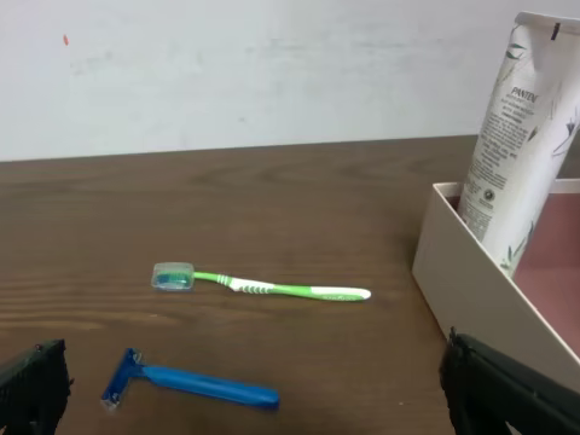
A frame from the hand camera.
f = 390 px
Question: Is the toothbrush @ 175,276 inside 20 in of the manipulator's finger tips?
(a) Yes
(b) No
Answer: a

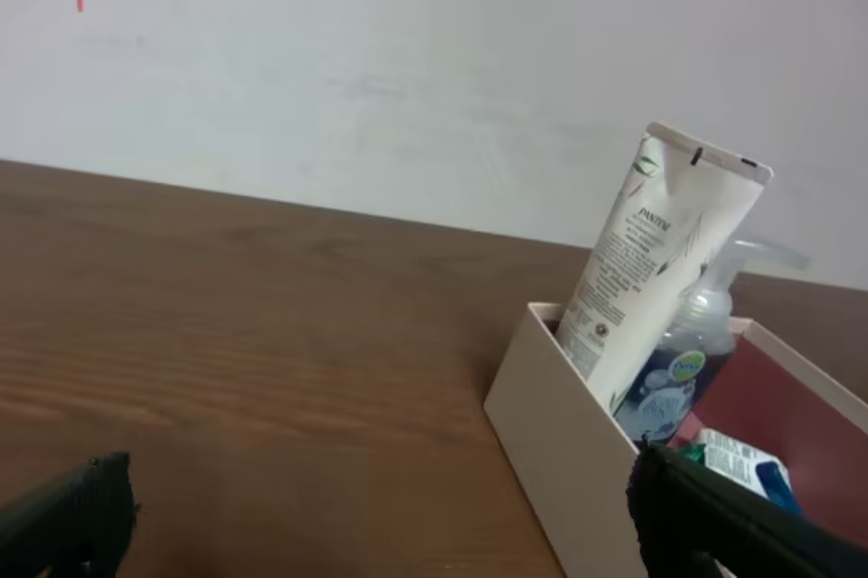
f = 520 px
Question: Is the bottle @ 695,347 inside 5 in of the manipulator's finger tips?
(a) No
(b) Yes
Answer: a

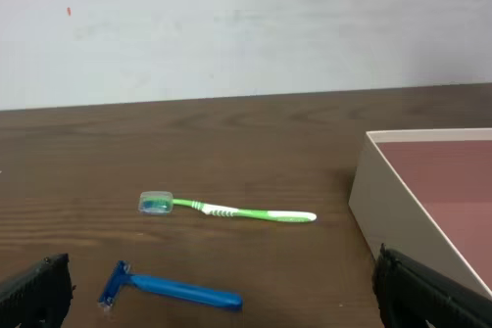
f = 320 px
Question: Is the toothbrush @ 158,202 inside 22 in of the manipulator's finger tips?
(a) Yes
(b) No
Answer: a

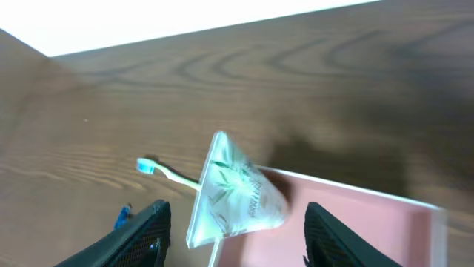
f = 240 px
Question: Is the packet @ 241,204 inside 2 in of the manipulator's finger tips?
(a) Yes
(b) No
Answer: b

